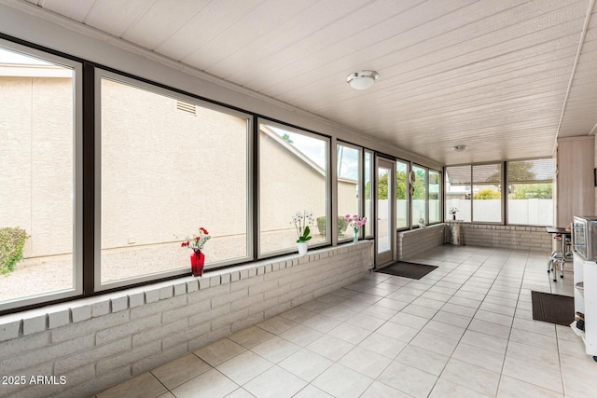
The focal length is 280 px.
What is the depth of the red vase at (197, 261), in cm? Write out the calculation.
Endpoints: (197, 250), (197, 276)
True size ≈ 23.4 cm
Size in the image = 276 − 250 = 26 px
Depth = focal length × true size ÷ size in the image = 280 × 23.4 ÷ 26 = 252.0 cm
